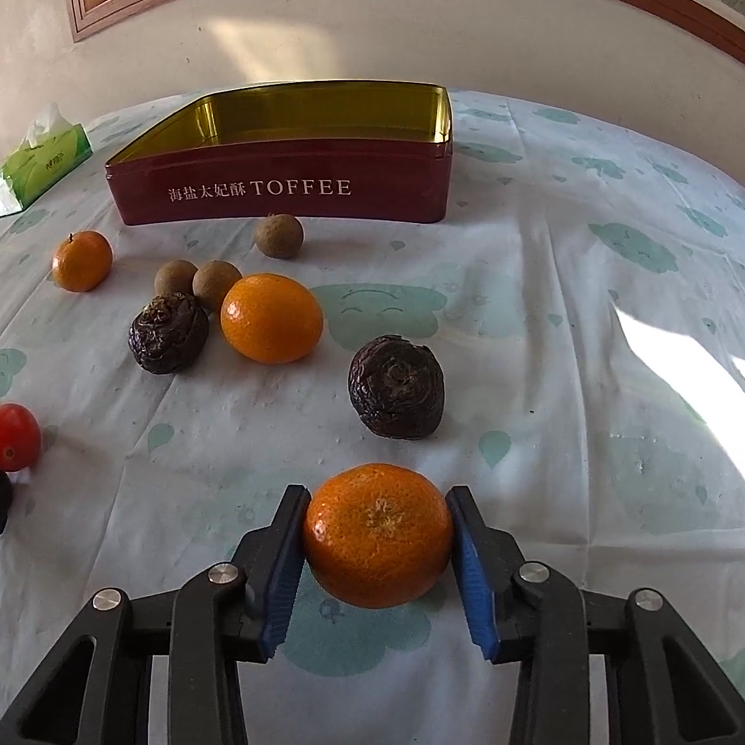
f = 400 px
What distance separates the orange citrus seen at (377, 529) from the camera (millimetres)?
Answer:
93 millimetres
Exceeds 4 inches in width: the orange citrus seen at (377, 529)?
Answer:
no
